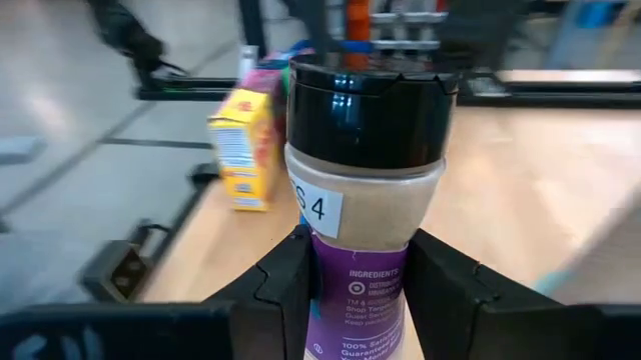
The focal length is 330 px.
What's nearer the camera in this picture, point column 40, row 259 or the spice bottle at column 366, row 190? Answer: That would be the spice bottle at column 366, row 190.
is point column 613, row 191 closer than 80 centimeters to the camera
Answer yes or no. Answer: yes
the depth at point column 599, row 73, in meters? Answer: I'd estimate 0.632 meters.
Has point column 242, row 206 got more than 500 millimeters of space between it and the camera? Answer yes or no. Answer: no
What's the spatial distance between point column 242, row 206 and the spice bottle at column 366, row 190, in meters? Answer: 0.331 meters or so.
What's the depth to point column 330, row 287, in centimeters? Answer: Somewhere near 8.8 centimeters.
